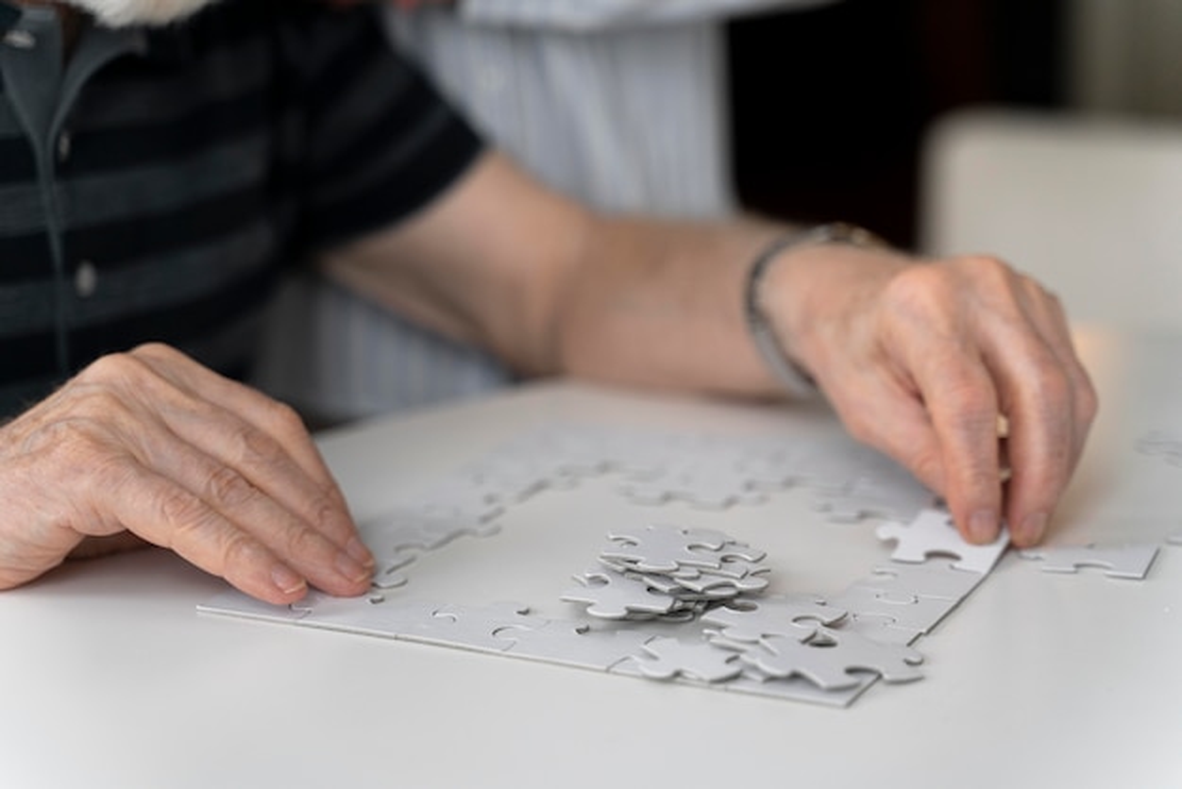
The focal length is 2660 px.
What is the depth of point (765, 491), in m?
0.74
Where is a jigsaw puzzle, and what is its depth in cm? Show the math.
Location: (671, 569)
Edges: (201, 608), (988, 569)
Size in the image = √((988 - 201)² + (608 - 569)²) = 788 px
True size ≈ 18.9 cm
Depth = focal length · true size / size in the image = 2660 · 18.9 / 788 = 63.8 cm
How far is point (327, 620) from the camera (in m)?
0.64
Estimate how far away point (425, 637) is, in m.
0.62
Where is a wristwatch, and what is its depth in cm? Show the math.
Location: (759, 314)
Edges: (767, 365), (822, 225)
Size in the image = √((822 - 767)² + (365 - 225)²) = 150 px
True size ≈ 4.8 cm
Depth = focal length · true size / size in the image = 2660 · 4.8 / 150 = 85.1 cm
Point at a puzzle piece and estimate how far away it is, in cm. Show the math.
Location: (835, 659)
Edges: (742, 655), (922, 661)
Size in the image = √((922 - 742)² + (661 - 655)²) = 180 px
True size ≈ 4.0 cm
Depth = focal length · true size / size in the image = 2660 · 4.0 / 180 = 59.1 cm
